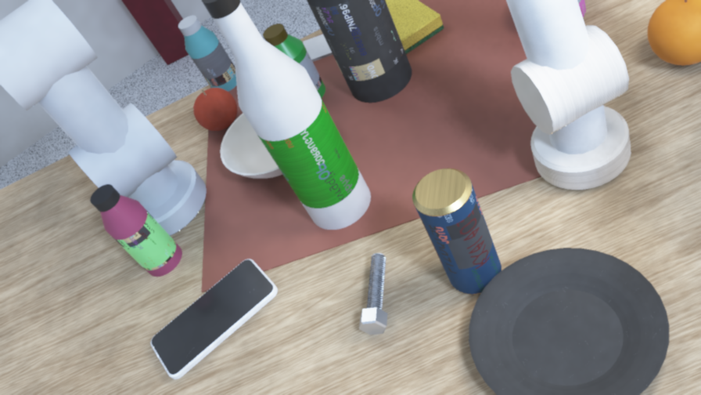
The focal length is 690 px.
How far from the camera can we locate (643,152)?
0.712 m

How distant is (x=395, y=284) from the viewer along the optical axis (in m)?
0.718

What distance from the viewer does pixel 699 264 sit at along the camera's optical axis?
0.613m

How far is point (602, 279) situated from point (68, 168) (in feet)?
2.708

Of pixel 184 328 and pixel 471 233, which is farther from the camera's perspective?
pixel 184 328

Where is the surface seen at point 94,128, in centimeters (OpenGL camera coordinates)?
(-29.2, 7.8, -79.0)

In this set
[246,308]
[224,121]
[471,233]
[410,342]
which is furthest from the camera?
[224,121]

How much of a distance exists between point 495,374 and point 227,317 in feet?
1.008

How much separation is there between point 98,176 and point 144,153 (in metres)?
0.059

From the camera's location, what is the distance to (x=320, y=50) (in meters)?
1.036

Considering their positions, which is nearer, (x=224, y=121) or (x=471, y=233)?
(x=471, y=233)

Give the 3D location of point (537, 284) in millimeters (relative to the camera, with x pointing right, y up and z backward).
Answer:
(175, -81, -649)

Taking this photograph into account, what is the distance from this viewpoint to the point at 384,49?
86.5cm

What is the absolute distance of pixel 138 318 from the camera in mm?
823

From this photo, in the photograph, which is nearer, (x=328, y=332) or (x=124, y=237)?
(x=328, y=332)

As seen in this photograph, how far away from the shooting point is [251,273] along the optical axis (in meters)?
0.788

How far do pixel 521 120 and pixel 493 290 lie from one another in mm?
239

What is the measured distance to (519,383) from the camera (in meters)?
0.591

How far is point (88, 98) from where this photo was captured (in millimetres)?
773

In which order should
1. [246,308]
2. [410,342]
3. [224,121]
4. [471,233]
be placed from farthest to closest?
[224,121]
[246,308]
[410,342]
[471,233]

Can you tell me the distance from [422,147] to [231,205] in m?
0.256

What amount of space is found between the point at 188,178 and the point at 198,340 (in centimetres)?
23.7

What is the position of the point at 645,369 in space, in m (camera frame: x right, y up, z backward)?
(0.237, -0.138, -0.555)
